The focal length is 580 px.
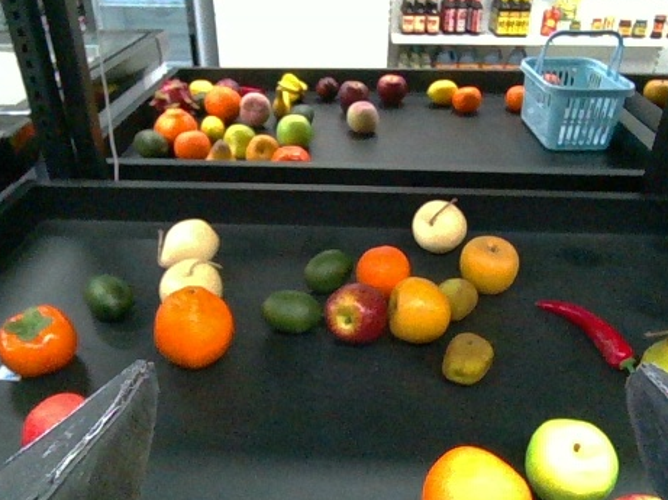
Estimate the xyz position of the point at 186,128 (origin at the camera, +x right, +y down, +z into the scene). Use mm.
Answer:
(-334, -275, 1310)

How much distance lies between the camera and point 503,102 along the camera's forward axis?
1693 millimetres

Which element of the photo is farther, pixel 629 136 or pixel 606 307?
pixel 629 136

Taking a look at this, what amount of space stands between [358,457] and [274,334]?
0.736 feet

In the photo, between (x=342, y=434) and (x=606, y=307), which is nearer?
(x=342, y=434)

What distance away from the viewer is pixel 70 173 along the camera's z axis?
105.0 centimetres

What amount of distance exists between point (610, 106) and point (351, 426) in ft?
3.456

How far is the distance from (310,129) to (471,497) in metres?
1.023

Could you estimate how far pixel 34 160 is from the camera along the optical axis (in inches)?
42.61

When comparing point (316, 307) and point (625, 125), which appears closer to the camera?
point (316, 307)

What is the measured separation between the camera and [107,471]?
0.081 metres

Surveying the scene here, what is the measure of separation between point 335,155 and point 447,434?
828 mm

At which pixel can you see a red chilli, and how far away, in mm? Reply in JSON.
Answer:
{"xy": [603, 335], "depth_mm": 741}

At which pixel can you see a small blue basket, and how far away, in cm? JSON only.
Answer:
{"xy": [577, 102], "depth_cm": 130.9}

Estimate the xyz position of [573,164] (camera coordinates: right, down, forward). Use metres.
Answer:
(0.547, -0.196, 1.310)

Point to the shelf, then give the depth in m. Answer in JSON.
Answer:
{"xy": [310, 407], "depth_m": 0.663}

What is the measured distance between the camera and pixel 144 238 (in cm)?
98.7

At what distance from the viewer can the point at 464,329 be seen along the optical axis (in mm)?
786

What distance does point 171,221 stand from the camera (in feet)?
3.407

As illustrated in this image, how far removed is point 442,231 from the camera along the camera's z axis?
927 millimetres
